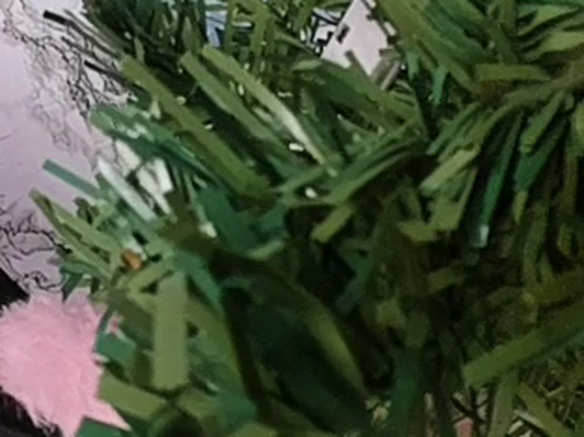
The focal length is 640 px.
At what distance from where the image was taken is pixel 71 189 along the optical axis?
13.83 inches

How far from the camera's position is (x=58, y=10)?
43.5cm

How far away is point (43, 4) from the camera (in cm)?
43.9

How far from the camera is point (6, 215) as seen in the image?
1.112 ft

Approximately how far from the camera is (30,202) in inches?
13.58

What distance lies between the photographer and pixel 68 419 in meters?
0.118

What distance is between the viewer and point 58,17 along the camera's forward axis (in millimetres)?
430

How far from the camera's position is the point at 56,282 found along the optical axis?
0.319m

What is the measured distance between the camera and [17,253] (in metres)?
0.327
